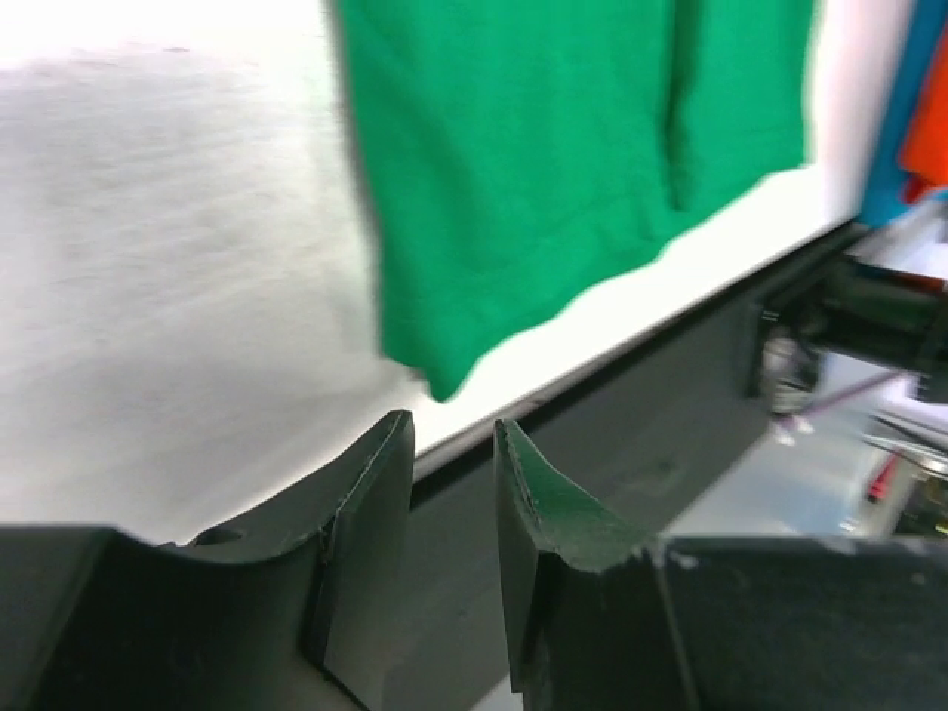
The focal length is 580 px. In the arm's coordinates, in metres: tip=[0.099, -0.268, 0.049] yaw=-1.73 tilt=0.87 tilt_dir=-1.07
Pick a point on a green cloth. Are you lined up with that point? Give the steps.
Green cloth: pixel (522, 126)
Going straight down, the gripper lands at: (379, 388)
Error right in the image ≈ 0.049 m
Error up in the image ≈ 0.071 m
Image right, in the arm's axes = (cos(yaw), sin(yaw)) = (cos(-1.73), sin(-1.73)) = (-0.159, -0.987)
Image up, in the arm's axes = (-sin(yaw), cos(yaw)) = (0.987, -0.159)
Move = error right × image right + error up × image up = 0.049 × (-0.159, -0.987) + 0.071 × (0.987, -0.159) = (0.062, -0.060) m
Goal = tip + move = (0.099, -0.268) + (0.062, -0.060) = (0.161, -0.328) m
Length of the move = √(0.062² + (-0.060)²) = 0.086 m
Lined up (within 0.02 m)? 0.086 ≥ 0.02, so no
